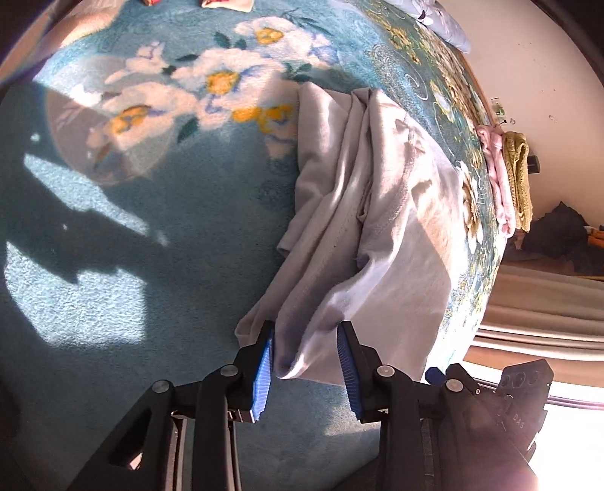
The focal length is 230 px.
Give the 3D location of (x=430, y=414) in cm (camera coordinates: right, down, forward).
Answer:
(4.4, 5.2, 6.1)

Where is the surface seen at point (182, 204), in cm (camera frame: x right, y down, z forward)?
(-6.7, -3.4, 11.1)

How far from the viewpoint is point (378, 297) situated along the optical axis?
0.144 meters

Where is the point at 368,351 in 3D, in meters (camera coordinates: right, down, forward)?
(0.027, 0.036, 0.093)

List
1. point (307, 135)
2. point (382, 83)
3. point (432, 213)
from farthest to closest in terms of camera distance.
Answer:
1. point (382, 83)
2. point (432, 213)
3. point (307, 135)

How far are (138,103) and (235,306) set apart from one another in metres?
0.142

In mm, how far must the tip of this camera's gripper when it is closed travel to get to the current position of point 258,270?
43

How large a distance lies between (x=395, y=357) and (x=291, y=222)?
0.401 feet

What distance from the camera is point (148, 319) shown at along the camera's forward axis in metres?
0.102

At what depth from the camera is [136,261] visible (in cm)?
9.8

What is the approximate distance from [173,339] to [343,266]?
10.4 cm

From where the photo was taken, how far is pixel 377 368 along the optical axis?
0.252 feet

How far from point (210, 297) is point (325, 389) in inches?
4.55

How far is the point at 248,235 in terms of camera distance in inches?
5.21

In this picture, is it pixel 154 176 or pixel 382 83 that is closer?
pixel 154 176

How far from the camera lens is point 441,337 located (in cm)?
27.2

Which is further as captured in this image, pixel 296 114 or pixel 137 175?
pixel 296 114

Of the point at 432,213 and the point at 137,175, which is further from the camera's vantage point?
the point at 432,213

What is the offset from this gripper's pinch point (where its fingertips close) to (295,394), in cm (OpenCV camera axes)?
(-0.7, 6.0, 2.2)

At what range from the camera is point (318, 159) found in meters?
0.128

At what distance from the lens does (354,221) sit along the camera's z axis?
0.415ft

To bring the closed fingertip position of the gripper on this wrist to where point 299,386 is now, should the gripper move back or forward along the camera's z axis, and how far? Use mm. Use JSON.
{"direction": "forward", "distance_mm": 24}

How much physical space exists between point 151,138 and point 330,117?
115mm

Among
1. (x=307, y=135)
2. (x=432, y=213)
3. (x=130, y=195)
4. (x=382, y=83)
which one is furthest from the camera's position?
(x=382, y=83)

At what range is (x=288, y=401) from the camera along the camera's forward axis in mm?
150

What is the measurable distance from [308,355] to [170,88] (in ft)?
0.596

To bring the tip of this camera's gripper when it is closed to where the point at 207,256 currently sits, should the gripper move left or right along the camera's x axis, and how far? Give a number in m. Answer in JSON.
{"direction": "left", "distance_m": 0.054}
